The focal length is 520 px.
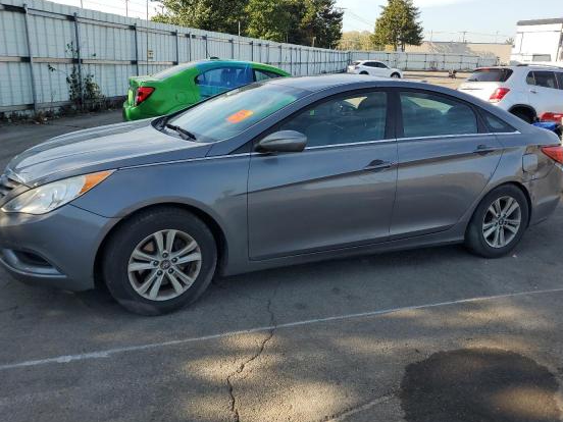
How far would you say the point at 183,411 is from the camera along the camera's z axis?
2.62 m

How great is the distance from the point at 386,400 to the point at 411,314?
1.08m

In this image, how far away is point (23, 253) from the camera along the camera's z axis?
10.9 ft

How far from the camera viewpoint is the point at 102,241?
328cm

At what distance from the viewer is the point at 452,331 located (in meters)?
3.53

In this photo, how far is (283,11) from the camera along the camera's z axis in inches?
2388

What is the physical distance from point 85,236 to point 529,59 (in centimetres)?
6913

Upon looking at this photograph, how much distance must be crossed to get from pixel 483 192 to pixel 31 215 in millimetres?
3587

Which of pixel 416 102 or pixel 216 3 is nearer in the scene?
pixel 416 102

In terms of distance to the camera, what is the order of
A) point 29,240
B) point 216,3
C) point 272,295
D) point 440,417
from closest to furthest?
point 440,417, point 29,240, point 272,295, point 216,3

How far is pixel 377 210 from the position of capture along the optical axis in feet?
13.5

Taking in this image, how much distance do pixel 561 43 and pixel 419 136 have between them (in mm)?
83066

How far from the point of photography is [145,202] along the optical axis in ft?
10.8

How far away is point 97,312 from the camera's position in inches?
140

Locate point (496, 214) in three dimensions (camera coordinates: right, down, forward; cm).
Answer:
(194, 3, 475)

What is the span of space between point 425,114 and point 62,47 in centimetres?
1128

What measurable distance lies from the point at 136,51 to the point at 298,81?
13.3 metres

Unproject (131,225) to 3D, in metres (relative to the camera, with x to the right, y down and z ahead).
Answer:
(-0.95, 0.09, 3.29)

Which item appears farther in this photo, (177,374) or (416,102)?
(416,102)

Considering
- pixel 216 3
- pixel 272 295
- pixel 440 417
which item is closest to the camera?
pixel 440 417

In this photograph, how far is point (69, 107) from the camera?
43.3 ft

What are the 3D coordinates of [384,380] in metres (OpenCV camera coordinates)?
(0.57, 0.95, 2.95)
